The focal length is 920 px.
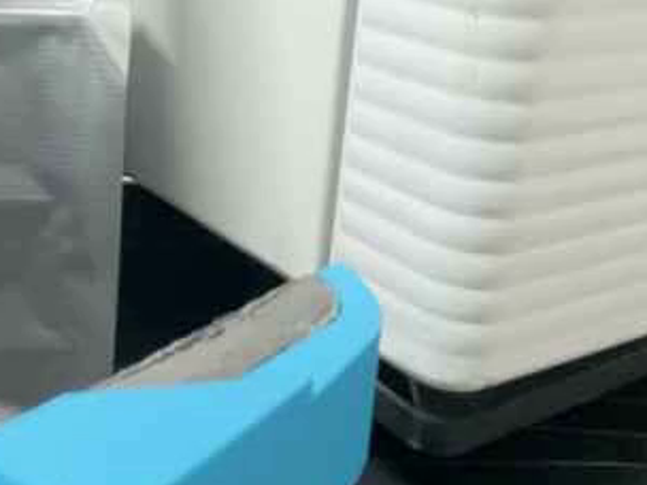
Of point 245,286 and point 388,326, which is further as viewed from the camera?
point 245,286

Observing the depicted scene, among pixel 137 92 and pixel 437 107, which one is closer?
pixel 437 107

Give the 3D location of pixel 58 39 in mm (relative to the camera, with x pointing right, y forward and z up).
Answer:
(-52, 175, 40)

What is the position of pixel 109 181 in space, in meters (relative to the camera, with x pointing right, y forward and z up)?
(-0.045, 0.191, 0.013)

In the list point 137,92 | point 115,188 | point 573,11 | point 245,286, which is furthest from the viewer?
point 245,286

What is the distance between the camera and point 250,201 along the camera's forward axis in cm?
23.2

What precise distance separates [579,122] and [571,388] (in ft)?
0.236

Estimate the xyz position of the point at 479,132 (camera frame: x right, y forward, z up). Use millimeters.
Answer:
(29, 174, 20)

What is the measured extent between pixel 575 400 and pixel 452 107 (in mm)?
88

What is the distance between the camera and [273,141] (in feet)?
0.716

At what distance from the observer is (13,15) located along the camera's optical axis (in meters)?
0.172

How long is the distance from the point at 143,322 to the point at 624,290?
0.464 feet

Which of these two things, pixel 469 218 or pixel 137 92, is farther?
pixel 137 92

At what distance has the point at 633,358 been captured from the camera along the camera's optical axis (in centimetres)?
23.8

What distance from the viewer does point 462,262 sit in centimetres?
18.4

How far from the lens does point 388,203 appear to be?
19.1 centimetres

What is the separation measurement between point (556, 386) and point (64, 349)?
0.111 m

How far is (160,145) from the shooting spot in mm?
262

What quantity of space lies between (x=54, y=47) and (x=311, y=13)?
0.057 metres

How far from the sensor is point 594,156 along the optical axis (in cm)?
18.7

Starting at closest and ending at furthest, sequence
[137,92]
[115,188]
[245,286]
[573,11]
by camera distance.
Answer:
[573,11] < [115,188] < [137,92] < [245,286]

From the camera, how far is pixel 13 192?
18.8cm

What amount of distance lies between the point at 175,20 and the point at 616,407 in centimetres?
15.8
